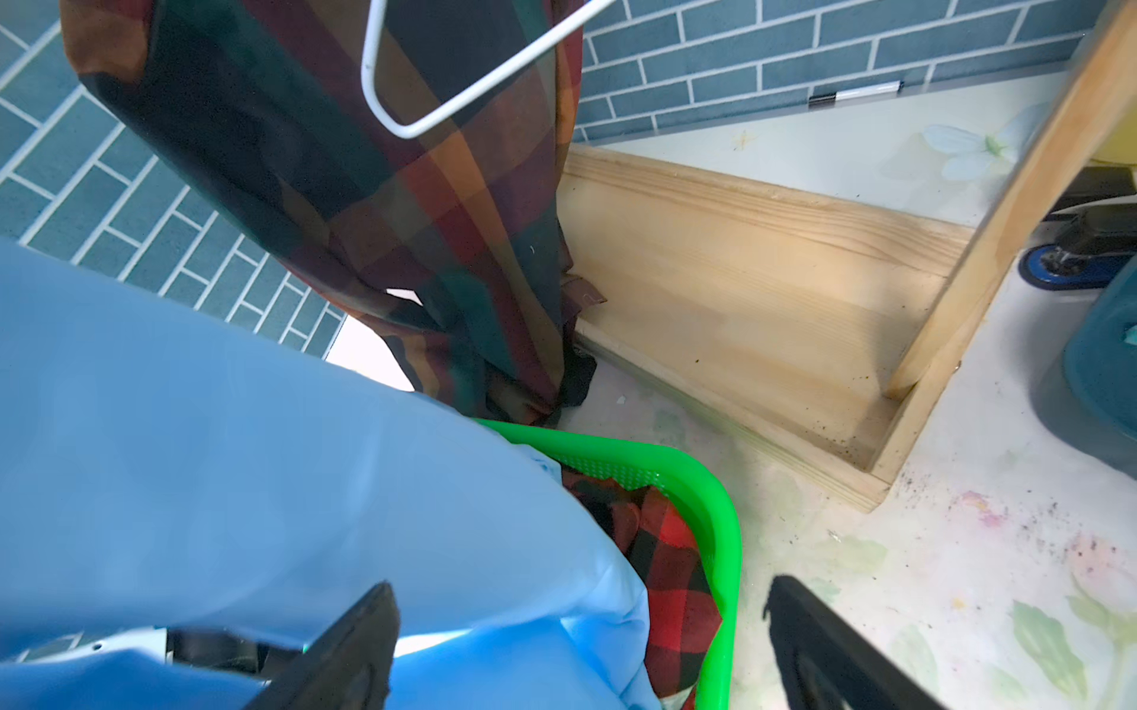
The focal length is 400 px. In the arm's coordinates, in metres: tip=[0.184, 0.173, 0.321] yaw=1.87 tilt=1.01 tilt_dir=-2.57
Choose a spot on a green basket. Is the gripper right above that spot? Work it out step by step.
Green basket: at (641, 464)
Going straight down, the gripper lands at: (700, 596)
Error right in the picture ≈ -0.037 m
Error up in the picture ≈ 0.088 m
Picture right, in the arm's axes = (cos(yaw), sin(yaw)) = (cos(1.87), sin(1.87)) = (-0.295, 0.956)
Picture up, in the arm's axes = (-sin(yaw), cos(yaw)) = (-0.956, -0.295)
Move = error right × picture right + error up × picture up = -0.037 × (-0.295, 0.956) + 0.088 × (-0.956, -0.295) = (-0.073, -0.061) m
New position = tip + move = (0.184, 0.173) + (-0.073, -0.061) = (0.111, 0.112) m
Distance to move = √((-0.073)² + (-0.061)²) = 0.095 m
Lined up (within 0.02 m)? 0.095 ≥ 0.02, so no
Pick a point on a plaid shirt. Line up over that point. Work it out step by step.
Plaid shirt: at (231, 80)
Going straight down, the gripper lands at: (700, 596)
Error right in the picture ≈ -0.240 m
Error up in the picture ≈ 0.291 m
Picture right, in the arm's axes = (cos(yaw), sin(yaw)) = (cos(1.87), sin(1.87)) = (-0.295, 0.956)
Picture up, in the arm's axes = (-sin(yaw), cos(yaw)) = (-0.956, -0.295)
Move = error right × picture right + error up × picture up = -0.240 × (-0.295, 0.956) + 0.291 × (-0.956, -0.295) = (-0.207, -0.315) m
New position = tip + move = (0.184, 0.173) + (-0.207, -0.315) = (-0.023, -0.142) m
Distance to move = √((-0.207)² + (-0.315)²) = 0.377 m
Lined up before moving (within 0.02 m)? 0.377 ≥ 0.02, so no
